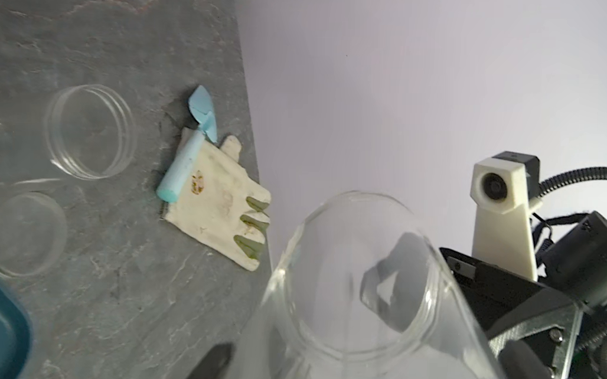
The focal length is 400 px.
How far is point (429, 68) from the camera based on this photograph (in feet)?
2.34

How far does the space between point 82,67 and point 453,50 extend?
0.58 metres

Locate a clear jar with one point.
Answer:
[356,282]

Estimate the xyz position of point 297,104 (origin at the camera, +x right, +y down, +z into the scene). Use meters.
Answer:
(-0.008, -0.163, 0.803)

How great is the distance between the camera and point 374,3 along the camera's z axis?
2.385 ft

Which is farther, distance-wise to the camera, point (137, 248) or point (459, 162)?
point (459, 162)

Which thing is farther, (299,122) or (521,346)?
(299,122)

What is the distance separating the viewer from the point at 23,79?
1.232ft

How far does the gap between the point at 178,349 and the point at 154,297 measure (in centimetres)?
7.4

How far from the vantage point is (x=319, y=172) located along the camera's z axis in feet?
2.65

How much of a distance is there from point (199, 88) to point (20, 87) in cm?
24.9

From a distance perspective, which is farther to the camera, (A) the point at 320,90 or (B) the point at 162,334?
(A) the point at 320,90

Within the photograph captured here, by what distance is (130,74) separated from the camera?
0.49 m

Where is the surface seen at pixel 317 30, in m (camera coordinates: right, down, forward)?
(0.032, -0.299, 0.770)

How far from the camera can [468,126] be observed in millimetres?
705

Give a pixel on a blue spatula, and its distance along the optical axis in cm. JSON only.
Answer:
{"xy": [187, 152], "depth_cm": 54.1}

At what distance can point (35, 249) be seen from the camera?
37.4 centimetres

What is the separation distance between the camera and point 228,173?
649mm

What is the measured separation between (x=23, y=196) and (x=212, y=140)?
0.876 ft
